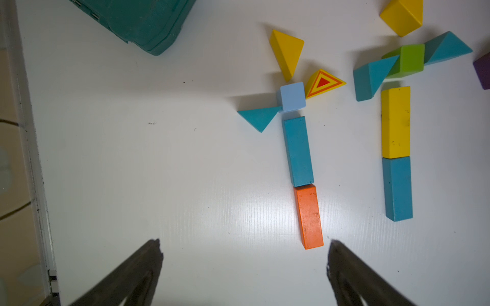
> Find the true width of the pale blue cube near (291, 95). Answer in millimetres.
33 mm
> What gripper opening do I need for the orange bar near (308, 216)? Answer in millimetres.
31 mm
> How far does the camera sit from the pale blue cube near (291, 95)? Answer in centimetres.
21.4 cm
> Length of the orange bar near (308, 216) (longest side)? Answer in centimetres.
9.2 cm
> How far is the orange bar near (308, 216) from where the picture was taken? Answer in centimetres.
25.0 cm
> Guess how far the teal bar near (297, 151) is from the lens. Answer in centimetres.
23.9 cm
